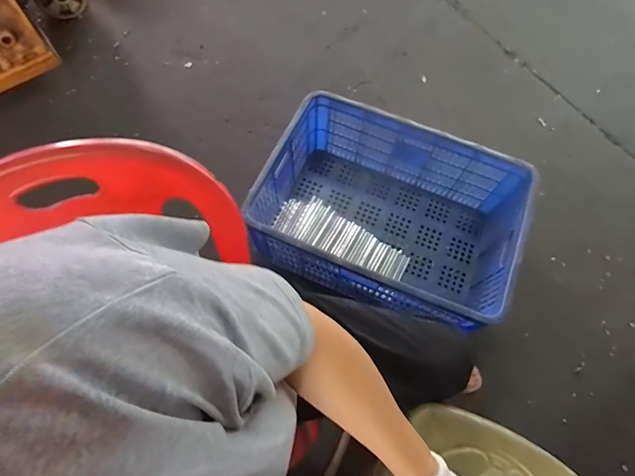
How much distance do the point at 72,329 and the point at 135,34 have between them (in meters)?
1.624

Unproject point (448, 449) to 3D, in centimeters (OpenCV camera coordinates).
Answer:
(17.2, 27.8, 48.5)

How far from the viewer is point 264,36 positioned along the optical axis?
1.439 m

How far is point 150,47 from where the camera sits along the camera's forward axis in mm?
1390

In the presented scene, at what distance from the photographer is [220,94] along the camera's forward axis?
1325 millimetres

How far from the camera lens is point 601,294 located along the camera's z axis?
1.063 metres

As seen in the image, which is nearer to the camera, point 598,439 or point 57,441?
point 57,441

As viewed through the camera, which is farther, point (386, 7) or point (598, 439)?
point (386, 7)

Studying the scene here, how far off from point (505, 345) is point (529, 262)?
28.1 centimetres

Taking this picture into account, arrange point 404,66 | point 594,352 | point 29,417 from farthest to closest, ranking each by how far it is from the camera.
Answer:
point 404,66 → point 594,352 → point 29,417

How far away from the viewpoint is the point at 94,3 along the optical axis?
1425mm

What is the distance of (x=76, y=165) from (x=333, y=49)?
4.041 feet

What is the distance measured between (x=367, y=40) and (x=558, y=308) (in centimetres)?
113.3

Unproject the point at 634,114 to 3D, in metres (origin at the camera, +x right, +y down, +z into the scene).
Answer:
(1.317, -0.515, 1.539)

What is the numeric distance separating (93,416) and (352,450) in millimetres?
721

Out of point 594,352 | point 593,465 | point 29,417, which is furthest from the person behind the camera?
point 594,352

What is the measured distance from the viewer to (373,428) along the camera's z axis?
0.392 metres

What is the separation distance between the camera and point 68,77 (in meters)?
1.302

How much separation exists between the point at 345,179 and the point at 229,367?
101.0cm

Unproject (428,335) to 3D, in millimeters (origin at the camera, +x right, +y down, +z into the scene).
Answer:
(152, 134, 506)

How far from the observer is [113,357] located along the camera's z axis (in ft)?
0.475

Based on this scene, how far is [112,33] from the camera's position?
139.8cm
